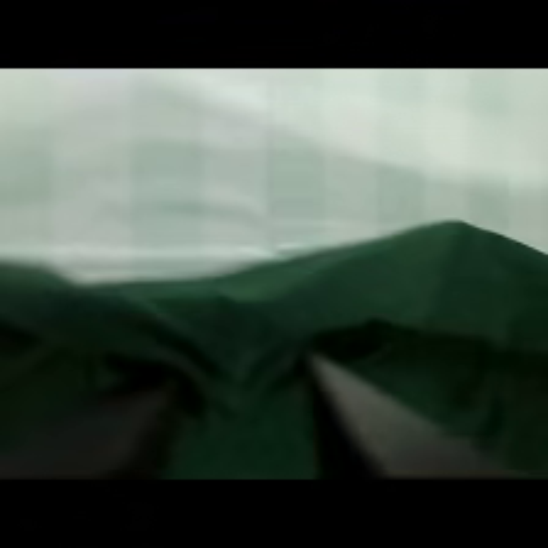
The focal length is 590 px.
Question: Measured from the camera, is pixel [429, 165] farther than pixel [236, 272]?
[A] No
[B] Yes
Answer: B

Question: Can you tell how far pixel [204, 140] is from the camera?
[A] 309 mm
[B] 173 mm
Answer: A

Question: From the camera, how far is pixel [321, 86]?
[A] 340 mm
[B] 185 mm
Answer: A

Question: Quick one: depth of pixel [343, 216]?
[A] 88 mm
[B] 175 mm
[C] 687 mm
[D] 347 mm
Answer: D

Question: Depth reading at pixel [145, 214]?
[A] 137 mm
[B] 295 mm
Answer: B

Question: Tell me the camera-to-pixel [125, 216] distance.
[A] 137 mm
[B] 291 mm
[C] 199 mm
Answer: B

